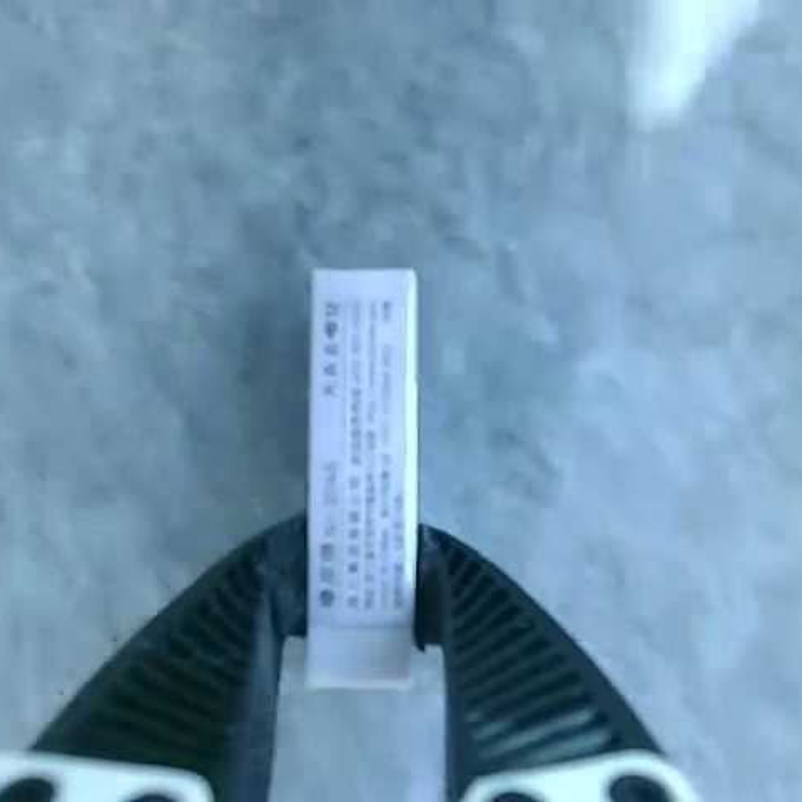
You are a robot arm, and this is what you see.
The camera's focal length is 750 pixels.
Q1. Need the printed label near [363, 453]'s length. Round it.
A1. 6 centimeters.

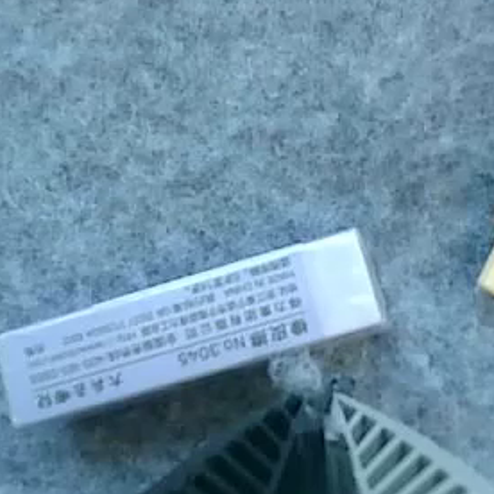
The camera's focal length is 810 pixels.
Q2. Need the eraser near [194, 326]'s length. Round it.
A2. 6 centimeters.

